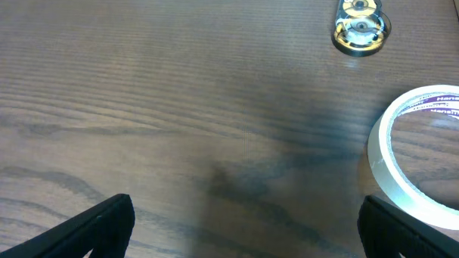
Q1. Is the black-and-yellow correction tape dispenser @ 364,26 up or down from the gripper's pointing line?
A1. up

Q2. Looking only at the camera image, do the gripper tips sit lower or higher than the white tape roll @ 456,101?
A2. lower

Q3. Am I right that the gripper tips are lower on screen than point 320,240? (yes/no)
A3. no

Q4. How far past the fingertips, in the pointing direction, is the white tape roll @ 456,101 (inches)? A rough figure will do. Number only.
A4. 3

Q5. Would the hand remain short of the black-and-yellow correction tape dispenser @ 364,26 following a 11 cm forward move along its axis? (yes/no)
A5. yes

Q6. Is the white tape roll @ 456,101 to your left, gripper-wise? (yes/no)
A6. no

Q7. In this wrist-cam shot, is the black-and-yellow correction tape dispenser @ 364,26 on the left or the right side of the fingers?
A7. right

